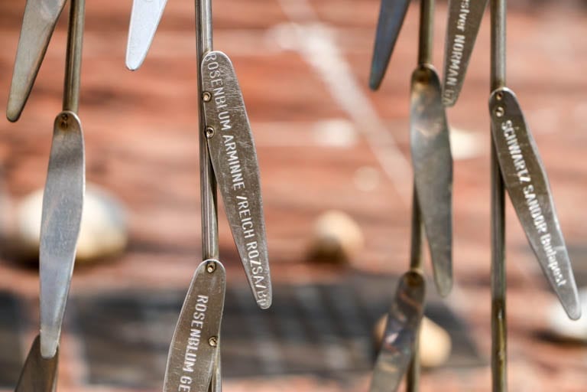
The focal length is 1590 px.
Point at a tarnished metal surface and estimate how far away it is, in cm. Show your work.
Location: (235, 168)
Opposite edges: (212, 51), (265, 306)
Span in pixels = √((265 − 212)² + (306 − 51)²) = 260 px
Physical span ≈ 11.0 cm
Distance = focal length × physical span / span in pixels = 1590 × 11.0 / 260 = 67.3 cm
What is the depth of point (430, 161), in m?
0.74
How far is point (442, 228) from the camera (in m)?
0.74
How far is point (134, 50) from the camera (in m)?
0.65
